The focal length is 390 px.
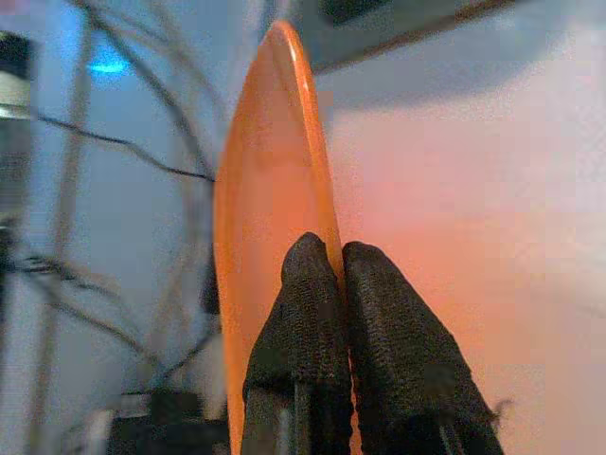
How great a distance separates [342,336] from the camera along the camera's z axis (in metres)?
0.068

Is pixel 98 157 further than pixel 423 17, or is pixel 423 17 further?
pixel 98 157

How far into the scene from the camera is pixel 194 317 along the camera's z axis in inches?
20.51

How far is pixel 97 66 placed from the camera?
0.400 meters

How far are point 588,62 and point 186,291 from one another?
0.471 m

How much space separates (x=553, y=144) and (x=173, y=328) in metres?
0.483

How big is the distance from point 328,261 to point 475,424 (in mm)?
43

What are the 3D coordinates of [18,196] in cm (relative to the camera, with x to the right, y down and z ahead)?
(-29.9, -3.4, 39.8)

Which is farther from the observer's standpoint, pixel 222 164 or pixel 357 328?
pixel 222 164

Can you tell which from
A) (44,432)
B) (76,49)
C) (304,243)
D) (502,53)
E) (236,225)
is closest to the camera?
(304,243)

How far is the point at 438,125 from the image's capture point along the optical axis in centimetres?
22.0

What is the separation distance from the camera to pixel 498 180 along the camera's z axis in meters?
0.199

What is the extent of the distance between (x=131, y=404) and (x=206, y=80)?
1.349ft

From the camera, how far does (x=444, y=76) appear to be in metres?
0.216

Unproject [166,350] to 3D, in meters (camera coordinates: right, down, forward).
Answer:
(-0.190, 0.167, 0.525)

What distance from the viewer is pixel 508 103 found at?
19.4cm

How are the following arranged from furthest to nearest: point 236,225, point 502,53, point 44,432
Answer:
1. point 44,432
2. point 236,225
3. point 502,53

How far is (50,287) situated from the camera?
44.9 cm

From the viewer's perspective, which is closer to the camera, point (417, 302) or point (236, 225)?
point (417, 302)

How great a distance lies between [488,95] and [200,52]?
13.59 inches

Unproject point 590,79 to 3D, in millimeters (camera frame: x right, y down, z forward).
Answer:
(125, -66, 166)

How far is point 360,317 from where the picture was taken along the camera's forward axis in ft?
0.234

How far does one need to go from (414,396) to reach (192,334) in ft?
1.684
